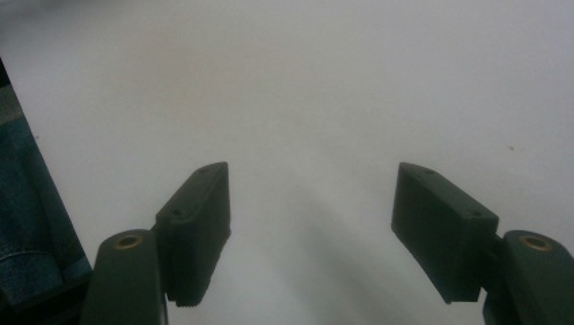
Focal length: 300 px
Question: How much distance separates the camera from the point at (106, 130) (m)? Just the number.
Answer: 0.217

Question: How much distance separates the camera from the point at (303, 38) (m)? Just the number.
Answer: 0.248

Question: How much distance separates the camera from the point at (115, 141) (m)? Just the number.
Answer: 0.211

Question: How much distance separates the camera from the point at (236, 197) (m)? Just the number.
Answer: 0.178

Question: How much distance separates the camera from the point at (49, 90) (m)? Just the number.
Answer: 0.248

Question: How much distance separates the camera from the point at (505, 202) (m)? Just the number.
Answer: 0.159

